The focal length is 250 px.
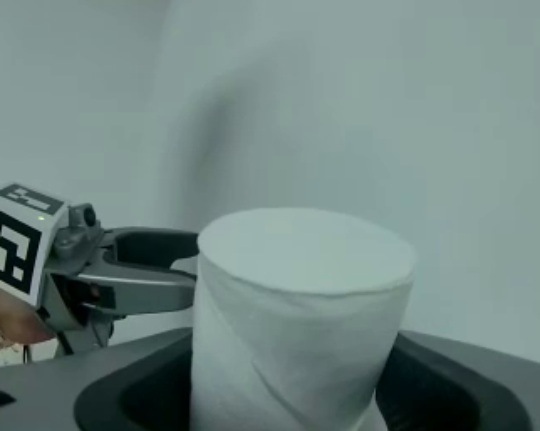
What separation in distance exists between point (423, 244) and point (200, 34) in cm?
54.3

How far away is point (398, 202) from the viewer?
0.138 meters

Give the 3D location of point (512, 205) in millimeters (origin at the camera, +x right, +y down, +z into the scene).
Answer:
(111, -4, 87)

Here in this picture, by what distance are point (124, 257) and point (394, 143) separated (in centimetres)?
31.1

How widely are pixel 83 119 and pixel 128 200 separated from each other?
0.347 m

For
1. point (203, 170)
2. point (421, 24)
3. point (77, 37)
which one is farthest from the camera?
point (77, 37)

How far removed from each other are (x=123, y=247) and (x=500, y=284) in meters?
0.353

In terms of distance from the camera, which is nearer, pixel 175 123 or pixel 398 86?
pixel 398 86

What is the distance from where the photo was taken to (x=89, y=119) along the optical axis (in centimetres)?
80.3

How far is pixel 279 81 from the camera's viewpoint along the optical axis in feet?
0.748

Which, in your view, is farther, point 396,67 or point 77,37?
point 77,37

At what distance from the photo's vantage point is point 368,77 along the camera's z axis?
0.150 metres

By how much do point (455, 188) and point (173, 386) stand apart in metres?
0.153

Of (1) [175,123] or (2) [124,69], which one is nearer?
(1) [175,123]

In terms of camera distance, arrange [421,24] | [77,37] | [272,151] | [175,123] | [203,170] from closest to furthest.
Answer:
[421,24] → [272,151] → [203,170] → [175,123] → [77,37]

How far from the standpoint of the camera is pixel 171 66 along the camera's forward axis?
59.4cm

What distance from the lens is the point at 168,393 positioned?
76 millimetres

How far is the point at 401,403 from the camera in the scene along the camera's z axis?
76mm

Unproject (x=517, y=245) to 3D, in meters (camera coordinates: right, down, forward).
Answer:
(0.112, 0.015, 0.085)

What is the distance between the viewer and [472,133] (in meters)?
0.101

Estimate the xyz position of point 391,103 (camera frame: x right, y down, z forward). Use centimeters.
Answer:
(7.5, -7.0, 13.8)

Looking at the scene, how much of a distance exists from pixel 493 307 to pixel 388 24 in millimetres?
181

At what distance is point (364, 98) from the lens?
15.3 cm
